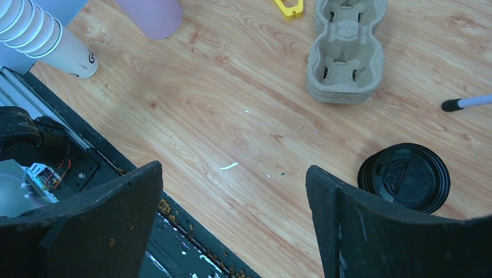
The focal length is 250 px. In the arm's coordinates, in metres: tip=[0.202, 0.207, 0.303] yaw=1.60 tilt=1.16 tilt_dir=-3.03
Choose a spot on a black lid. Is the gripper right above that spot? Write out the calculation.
Black lid: pixel (404, 174)
Spot straight below the gripper: (272, 192)
Gap right in the image ≈ 0.180 m
Gap up in the image ≈ 0.018 m
Image right, in the arm's axes = (cos(yaw), sin(yaw)) = (cos(1.60), sin(1.60)) = (-0.029, 1.000)
Image up, in the arm's axes = (-sin(yaw), cos(yaw)) = (-1.000, -0.029)
Move = gap right × image right + gap up × image up = 0.180 × (-0.029, 1.000) + 0.018 × (-1.000, -0.029) = (-0.023, 0.179) m
Target = tip + move = (0.202, 0.207) + (-0.023, 0.179) = (0.179, 0.386) m
Length of the move = √((-0.023)² + 0.179²) = 0.180 m
Lined up (within 0.02 m)? 0.180 ≥ 0.02, so no
